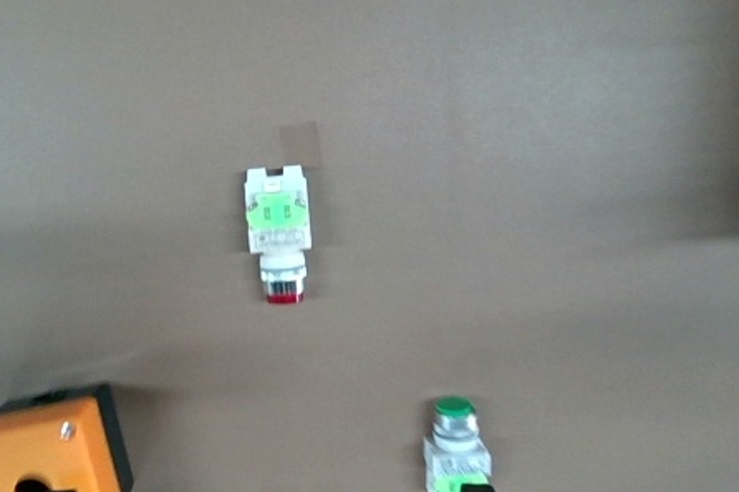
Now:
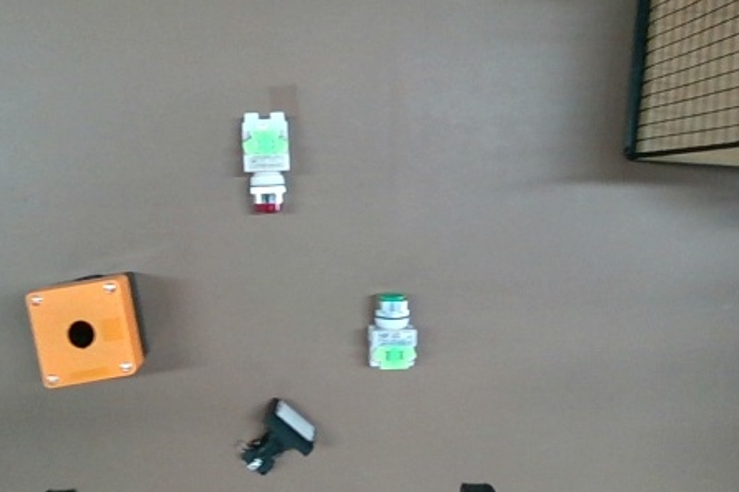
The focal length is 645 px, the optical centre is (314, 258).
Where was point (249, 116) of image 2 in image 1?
[254, 174]
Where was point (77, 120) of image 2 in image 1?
[19, 185]
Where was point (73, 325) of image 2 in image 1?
[21, 482]
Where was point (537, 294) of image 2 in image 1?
[649, 388]
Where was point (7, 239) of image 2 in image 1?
out of view
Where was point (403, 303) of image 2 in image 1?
[470, 418]
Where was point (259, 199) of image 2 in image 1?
[270, 288]
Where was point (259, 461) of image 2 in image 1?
out of view
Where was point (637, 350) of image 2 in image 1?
out of view
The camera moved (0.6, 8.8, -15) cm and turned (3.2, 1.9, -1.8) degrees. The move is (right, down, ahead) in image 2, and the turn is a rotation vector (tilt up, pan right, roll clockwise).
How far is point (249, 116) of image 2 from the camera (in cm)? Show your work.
Match in image 1: (254, 174)
Lens distortion: small
With the camera's turn undone = (254, 174) rotated by (-3.2, -1.9, 1.8) degrees = (235, 208)
Shift in y = 208 - 116 = 92 px
Pixels from centre = 208 - 258 = -50 px
Depth = (focal length * move down - pixels from centre * move ahead) / shift = (645 * 8.8 - (-50) * (-15)) / 92 = (5676 - 750) / 92 = 4926 / 92 = 53.5 cm
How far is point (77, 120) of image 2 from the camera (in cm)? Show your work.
Match in image 1: (19, 185)
Lens distortion: small
With the camera's turn undone = (19, 185) rotated by (-3.2, -1.9, 1.8) degrees = (-4, 211)
Shift in y = 211 - 120 = 91 px
Pixels from centre = 211 - 258 = -47 px
Depth = (focal length * move down - pixels from centre * move ahead) / shift = (645 * 8.8 - (-47) * (-15)) / 91 = (5676 - 705) / 91 = 4971 / 91 = 54.6 cm
